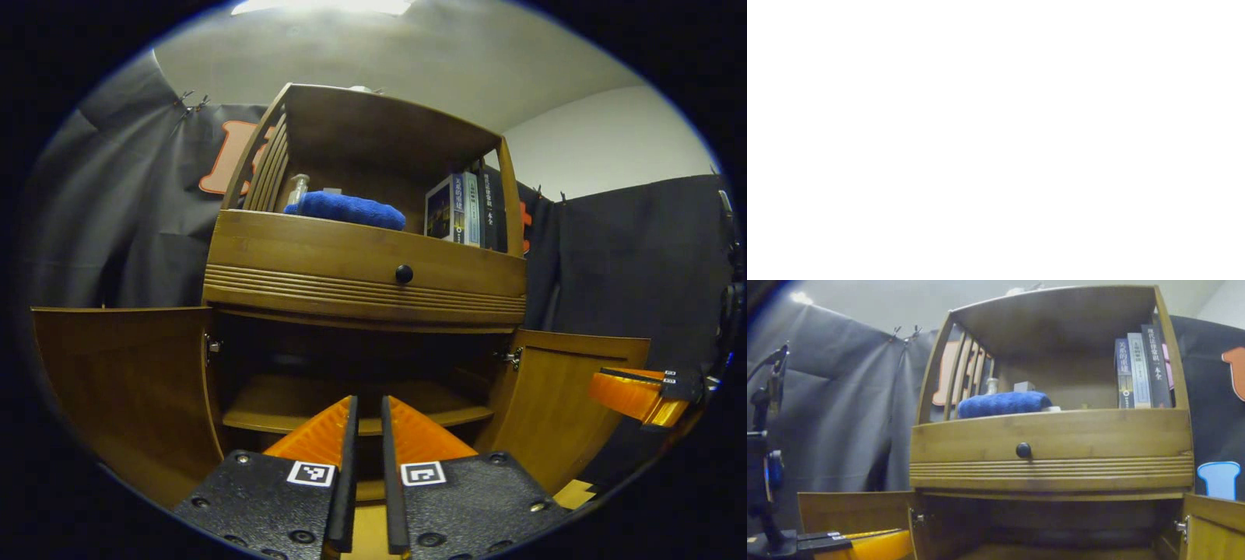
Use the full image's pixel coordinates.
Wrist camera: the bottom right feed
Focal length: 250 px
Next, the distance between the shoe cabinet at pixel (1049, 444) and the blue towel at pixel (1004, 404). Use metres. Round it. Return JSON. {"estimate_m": 0.14}
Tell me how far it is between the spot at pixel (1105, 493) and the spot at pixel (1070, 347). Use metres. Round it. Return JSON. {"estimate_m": 0.61}
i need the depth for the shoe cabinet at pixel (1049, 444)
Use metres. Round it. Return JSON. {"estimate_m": 0.39}
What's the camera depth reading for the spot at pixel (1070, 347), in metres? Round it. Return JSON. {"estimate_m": 0.78}
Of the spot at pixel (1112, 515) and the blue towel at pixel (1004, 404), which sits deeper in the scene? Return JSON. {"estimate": "spot at pixel (1112, 515)"}
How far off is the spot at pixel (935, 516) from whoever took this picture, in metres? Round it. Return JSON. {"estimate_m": 0.53}
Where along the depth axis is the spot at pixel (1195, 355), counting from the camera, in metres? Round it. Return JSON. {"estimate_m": 0.75}
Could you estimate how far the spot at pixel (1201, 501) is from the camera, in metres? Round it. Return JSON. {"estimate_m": 0.22}
